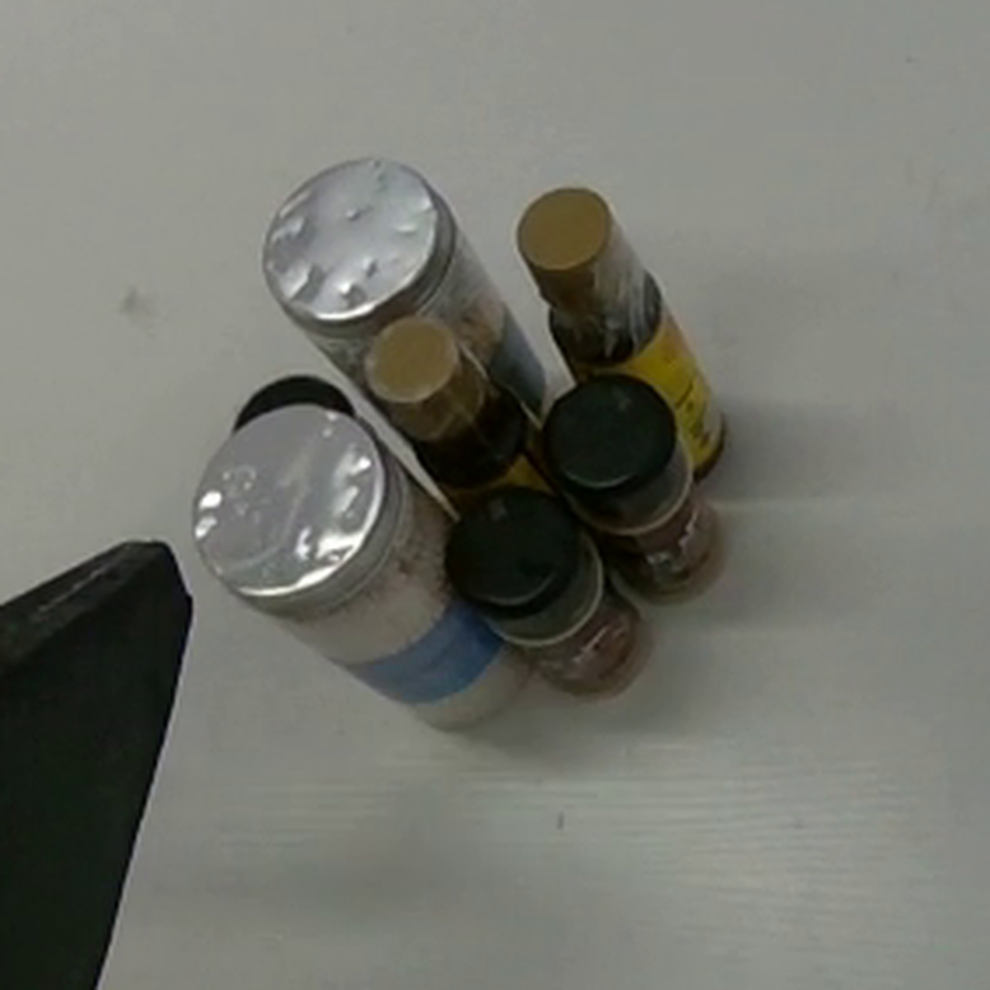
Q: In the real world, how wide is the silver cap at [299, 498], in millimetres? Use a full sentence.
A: A gripper closing on the silver cap at [299, 498] needs an opening of about 56 millimetres.
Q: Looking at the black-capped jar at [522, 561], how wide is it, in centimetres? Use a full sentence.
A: The black-capped jar at [522, 561] is roughly 3.8 centimetres across.
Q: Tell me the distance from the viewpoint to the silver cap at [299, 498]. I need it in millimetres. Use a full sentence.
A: From the lens, the silver cap at [299, 498] is about 373 millimetres away.
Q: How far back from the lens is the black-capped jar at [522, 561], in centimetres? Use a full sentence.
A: The distance from the camera to the black-capped jar at [522, 561] is 39.9 centimetres.
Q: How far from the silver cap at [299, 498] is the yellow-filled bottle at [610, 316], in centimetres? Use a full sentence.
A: The segment joining the yellow-filled bottle at [610, 316] and the silver cap at [299, 498] has a length of 10.5 centimetres.
